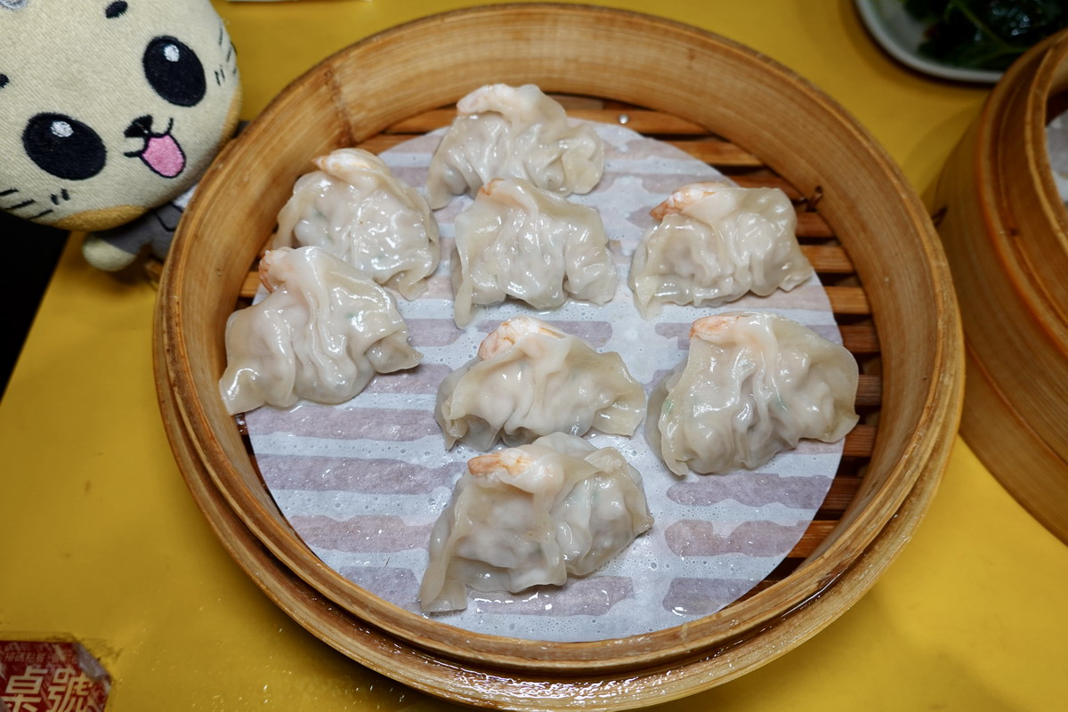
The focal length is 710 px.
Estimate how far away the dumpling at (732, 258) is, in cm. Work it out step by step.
Edge pixels: (628, 279), (800, 247)
Real size ≈ 6.1 cm
Apparent size = √((800 - 628)² + (279 - 247)²) = 175 px
Depth = focal length · real size / apparent size = 710 · 6.1 / 175 = 24.7 cm
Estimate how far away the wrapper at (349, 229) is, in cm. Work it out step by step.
Edge pixels: (287, 200), (439, 260)
Real size ≈ 5.7 cm
Apparent size = √((439 - 287)² + (260 - 200)²) = 163 px
Depth = focal length · real size / apparent size = 710 · 5.7 / 163 = 24.8 cm
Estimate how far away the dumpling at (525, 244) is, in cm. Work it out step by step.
Edge pixels: (451, 264), (615, 264)
Real size ≈ 5.6 cm
Apparent size = 615 - 451 = 164 px
Depth = focal length · real size / apparent size = 710 · 5.6 / 164 = 24.2 cm
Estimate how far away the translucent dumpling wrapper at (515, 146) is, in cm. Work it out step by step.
Edge pixels: (429, 168), (603, 151)
Real size ≈ 6.5 cm
Apparent size = √((603 - 429)² + (168 - 151)²) = 175 px
Depth = focal length · real size / apparent size = 710 · 6.5 / 175 = 26.4 cm
